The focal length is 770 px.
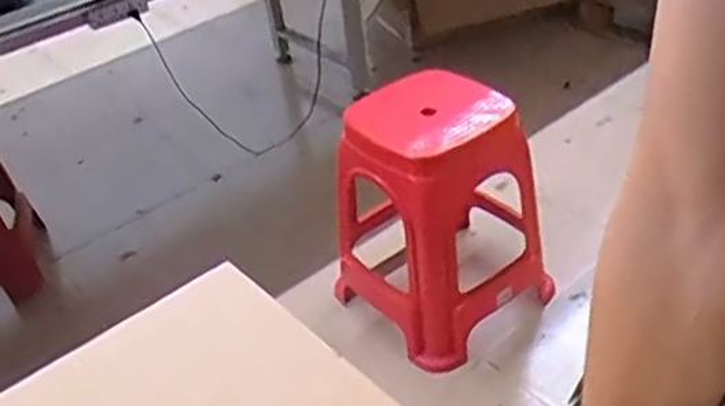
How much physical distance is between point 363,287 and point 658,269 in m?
1.28

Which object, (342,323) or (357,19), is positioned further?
(357,19)

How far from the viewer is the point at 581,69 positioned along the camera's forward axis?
7.650 ft

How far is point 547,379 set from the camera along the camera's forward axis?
4.818 ft

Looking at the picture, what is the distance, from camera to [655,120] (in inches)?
12.99

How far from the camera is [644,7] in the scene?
245.2 centimetres

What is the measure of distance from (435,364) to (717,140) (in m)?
1.26

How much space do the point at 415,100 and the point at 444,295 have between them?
39.1 cm

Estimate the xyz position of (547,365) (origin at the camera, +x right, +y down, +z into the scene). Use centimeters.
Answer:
(35.7, 31.5, 149.7)

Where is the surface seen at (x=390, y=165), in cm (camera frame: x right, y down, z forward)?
(5.0, -6.7, 138.3)

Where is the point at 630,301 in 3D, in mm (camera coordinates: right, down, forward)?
(126, 46, 362)

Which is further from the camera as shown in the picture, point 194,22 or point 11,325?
point 194,22

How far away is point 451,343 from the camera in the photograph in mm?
1509

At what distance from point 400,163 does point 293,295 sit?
1.477ft

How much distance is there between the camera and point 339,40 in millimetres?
2244

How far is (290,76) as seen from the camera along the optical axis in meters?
2.69

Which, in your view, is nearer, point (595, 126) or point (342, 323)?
point (342, 323)

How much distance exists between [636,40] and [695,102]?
2.24 metres

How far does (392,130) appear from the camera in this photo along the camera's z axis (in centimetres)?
150.9

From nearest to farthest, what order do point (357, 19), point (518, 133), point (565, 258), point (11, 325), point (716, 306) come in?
1. point (716, 306)
2. point (518, 133)
3. point (11, 325)
4. point (565, 258)
5. point (357, 19)

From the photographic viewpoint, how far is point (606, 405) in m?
0.38

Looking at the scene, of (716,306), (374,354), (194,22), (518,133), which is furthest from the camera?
(194,22)

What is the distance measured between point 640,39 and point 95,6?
1592mm
